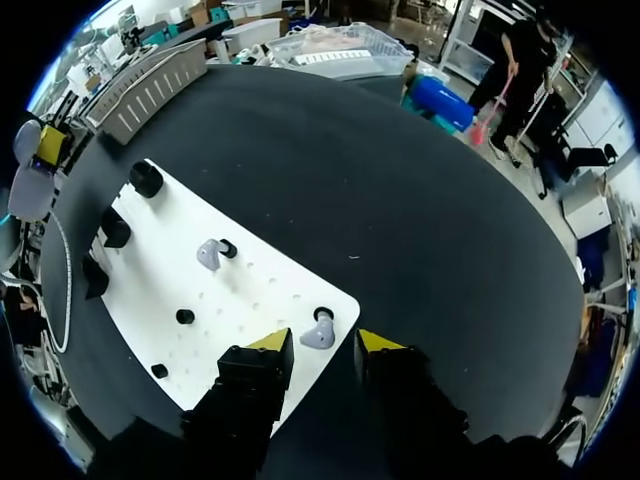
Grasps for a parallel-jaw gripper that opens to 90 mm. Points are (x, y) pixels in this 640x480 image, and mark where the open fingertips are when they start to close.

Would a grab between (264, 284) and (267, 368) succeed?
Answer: No

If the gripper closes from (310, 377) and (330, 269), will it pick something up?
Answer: Yes

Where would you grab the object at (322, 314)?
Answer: [[288, 319], [350, 328]]

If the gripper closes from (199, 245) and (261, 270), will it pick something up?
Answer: Yes

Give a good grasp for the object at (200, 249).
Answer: [[189, 269], [261, 254]]

